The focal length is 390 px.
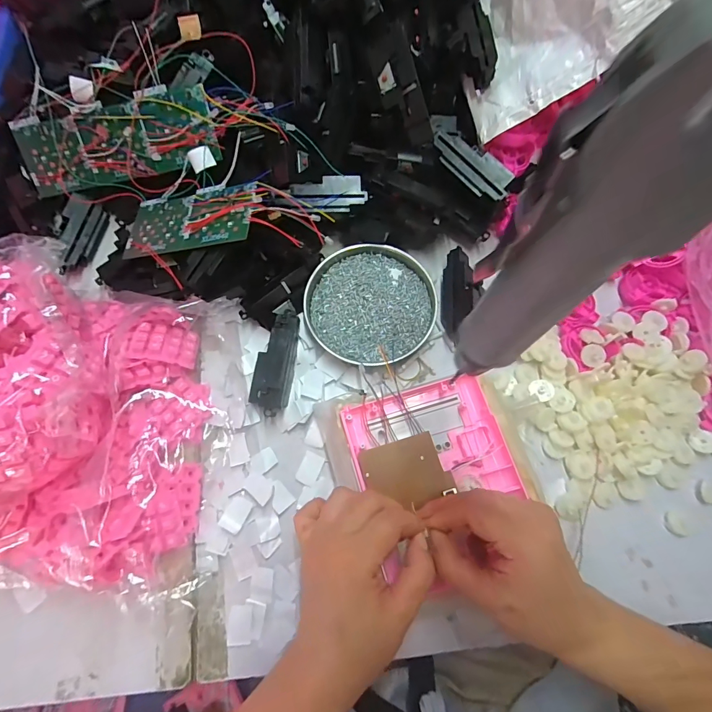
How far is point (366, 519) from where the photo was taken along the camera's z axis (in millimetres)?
267

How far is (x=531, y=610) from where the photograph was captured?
24.3 cm

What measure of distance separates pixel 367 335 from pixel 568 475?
0.785 feet

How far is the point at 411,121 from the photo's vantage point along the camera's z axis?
1.286ft

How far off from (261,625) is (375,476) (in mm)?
164

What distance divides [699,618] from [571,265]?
39.9 centimetres

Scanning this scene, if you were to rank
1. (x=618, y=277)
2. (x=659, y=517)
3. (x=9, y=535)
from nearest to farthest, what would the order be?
(x=9, y=535)
(x=659, y=517)
(x=618, y=277)

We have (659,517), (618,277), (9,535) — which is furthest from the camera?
(618,277)

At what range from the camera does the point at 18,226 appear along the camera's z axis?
445mm

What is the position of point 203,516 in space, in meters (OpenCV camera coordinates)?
(-0.143, 0.150, 0.368)

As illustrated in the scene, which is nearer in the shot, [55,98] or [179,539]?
[179,539]

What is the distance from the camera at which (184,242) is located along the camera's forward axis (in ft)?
1.256

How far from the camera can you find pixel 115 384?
14.12 inches

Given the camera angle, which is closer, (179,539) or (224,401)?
(179,539)

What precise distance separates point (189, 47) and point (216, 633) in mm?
560

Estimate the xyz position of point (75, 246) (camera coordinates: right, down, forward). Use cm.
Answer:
(-31.0, -12.2, 43.5)

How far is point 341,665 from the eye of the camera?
0.769 feet

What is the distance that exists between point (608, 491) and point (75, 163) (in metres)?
0.640

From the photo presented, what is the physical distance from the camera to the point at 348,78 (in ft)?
1.387

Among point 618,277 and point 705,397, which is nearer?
point 705,397

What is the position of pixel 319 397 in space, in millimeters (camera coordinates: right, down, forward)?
(-37, 42, 401)

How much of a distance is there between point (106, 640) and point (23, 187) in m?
0.477

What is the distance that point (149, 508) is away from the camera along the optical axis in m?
0.341
